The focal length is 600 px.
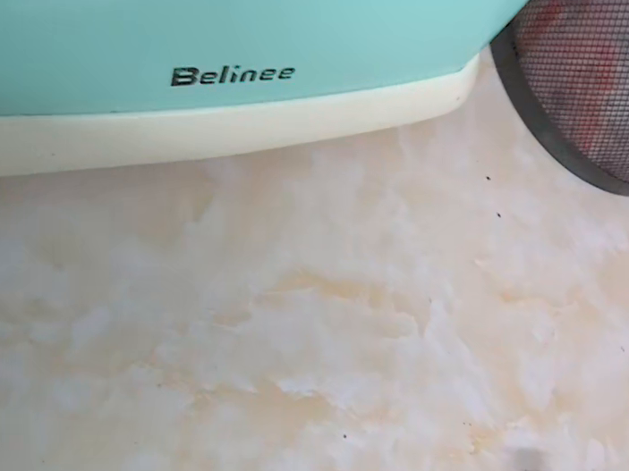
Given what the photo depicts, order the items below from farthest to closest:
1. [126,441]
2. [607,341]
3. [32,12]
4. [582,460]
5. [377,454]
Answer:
[607,341]
[582,460]
[377,454]
[126,441]
[32,12]

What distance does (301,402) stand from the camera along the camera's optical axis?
0.849 ft

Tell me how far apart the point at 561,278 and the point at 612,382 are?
0.205ft

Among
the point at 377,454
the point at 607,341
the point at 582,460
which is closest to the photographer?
the point at 377,454

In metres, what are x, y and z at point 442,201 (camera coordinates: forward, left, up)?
(0.312, -0.069, 0.017)

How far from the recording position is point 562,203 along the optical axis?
34.1 cm

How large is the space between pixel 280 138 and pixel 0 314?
4.57 inches

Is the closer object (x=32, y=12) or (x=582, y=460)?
(x=32, y=12)

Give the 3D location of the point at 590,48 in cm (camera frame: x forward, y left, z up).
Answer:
(29.6, -14.7, 9.4)

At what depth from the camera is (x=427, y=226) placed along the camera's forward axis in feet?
0.999

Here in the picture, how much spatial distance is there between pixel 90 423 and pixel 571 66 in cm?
27.4

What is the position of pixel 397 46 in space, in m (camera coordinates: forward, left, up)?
(0.239, -0.035, 0.071)

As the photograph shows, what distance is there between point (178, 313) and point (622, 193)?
27.5cm

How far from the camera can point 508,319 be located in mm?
303

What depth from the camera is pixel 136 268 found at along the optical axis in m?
0.256

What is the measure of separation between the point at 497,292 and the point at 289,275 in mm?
111

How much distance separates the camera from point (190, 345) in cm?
25.4

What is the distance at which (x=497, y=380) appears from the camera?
0.950 feet

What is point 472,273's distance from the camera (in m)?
0.304

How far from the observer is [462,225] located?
312 mm

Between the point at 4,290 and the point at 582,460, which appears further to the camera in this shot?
the point at 582,460

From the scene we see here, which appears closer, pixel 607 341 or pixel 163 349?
pixel 163 349

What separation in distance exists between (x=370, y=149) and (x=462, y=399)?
125 mm
